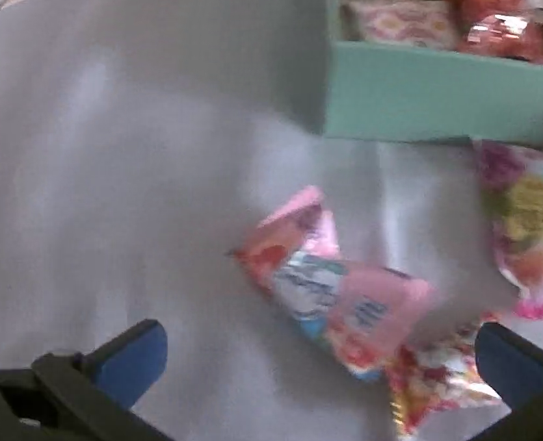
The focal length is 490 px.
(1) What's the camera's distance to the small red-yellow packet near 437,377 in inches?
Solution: 6.1 inches.
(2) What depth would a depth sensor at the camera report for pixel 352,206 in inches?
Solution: 7.8 inches.
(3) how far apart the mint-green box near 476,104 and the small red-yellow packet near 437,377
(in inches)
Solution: 4.4 inches.
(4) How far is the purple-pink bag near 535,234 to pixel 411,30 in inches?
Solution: 4.7 inches.
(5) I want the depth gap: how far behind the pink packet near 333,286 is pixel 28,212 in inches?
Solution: 1.3 inches.
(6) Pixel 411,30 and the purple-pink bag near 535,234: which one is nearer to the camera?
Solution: The purple-pink bag near 535,234.
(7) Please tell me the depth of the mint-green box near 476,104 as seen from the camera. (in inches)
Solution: 7.2 inches.
